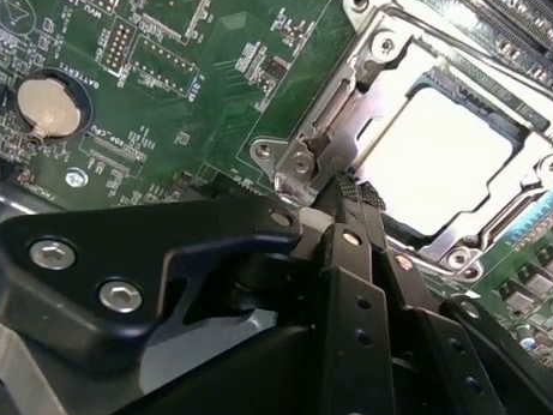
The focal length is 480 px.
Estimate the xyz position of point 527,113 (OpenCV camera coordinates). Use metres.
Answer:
(0.080, -0.030, 0.146)

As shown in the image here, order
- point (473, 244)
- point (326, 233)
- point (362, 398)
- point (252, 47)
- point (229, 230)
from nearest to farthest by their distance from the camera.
1. point (362, 398)
2. point (229, 230)
3. point (326, 233)
4. point (252, 47)
5. point (473, 244)

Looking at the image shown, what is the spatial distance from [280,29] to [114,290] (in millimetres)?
101

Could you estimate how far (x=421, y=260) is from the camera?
17.5cm

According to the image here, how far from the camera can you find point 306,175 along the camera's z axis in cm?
16.2

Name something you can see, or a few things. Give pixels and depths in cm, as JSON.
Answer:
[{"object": "chip", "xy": [443, 163], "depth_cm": 15.2}]

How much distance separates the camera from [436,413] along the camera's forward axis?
7.7 cm

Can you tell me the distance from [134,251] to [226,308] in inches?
1.25

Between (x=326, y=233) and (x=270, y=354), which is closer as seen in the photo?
(x=270, y=354)

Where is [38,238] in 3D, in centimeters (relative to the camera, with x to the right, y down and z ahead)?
(-3.6, 0.5, 7.5)

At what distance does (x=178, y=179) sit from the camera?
174mm

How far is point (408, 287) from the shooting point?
0.11 meters

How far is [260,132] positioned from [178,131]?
0.092 feet

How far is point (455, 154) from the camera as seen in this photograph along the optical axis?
0.15 meters

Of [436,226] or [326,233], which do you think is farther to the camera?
[436,226]

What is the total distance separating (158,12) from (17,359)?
110mm

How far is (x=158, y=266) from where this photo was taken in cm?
8.0

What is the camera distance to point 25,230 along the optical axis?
75mm
